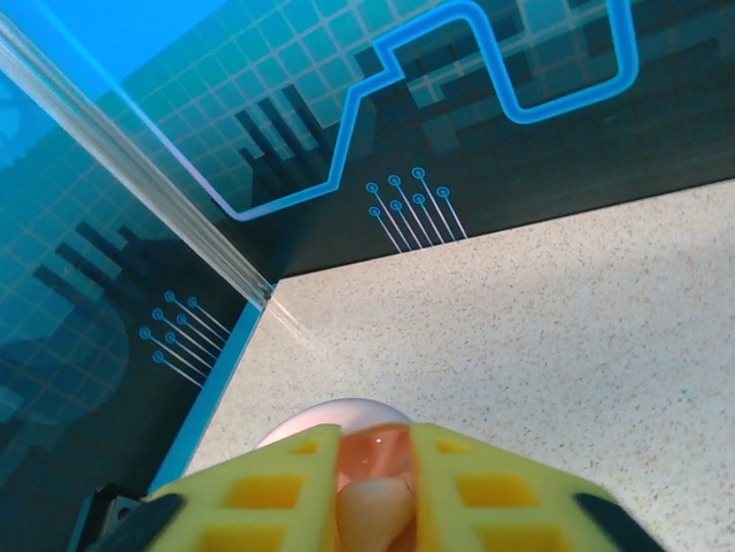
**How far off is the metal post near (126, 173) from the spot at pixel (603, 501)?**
78.1 centimeters

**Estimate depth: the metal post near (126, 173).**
69.6 centimeters

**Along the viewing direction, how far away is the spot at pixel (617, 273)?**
48.5 centimeters

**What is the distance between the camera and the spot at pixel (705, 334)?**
39.7 centimeters

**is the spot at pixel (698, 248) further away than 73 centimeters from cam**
no

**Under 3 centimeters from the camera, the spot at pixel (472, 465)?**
no

